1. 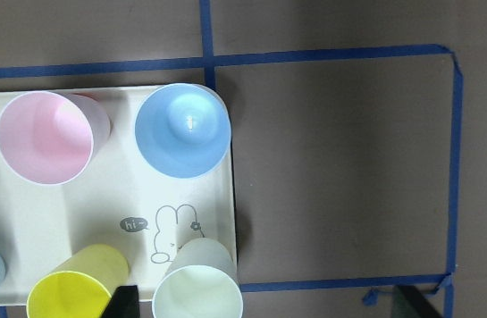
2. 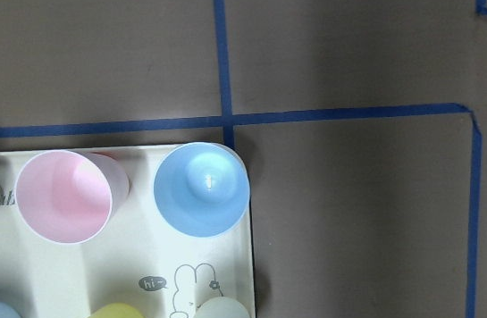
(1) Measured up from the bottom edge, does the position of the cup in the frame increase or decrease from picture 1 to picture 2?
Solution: Decrease
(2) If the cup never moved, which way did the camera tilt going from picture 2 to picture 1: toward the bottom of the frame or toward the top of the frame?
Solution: Toward the bottom of the frame
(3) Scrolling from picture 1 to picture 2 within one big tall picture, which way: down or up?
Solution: Up
